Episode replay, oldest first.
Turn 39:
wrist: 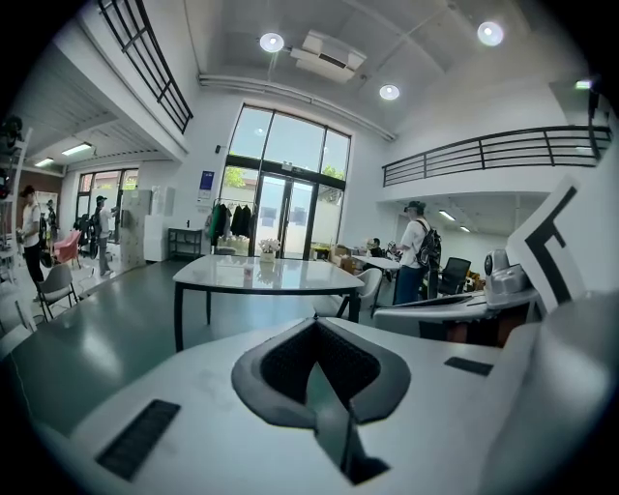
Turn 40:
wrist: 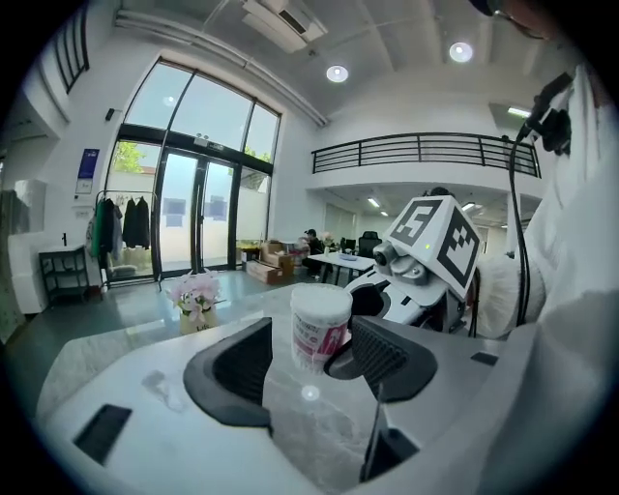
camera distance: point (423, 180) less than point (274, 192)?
Yes

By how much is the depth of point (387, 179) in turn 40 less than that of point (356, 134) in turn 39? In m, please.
0.92 m

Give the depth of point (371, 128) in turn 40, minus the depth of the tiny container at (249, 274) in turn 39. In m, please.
2.44 m

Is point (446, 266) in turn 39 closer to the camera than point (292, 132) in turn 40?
Yes

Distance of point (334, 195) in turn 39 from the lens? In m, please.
Around 4.30 m

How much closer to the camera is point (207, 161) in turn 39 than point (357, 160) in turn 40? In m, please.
0.76 m

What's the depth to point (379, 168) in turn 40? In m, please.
Around 3.10 m

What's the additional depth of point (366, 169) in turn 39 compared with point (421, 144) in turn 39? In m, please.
Around 1.17 m

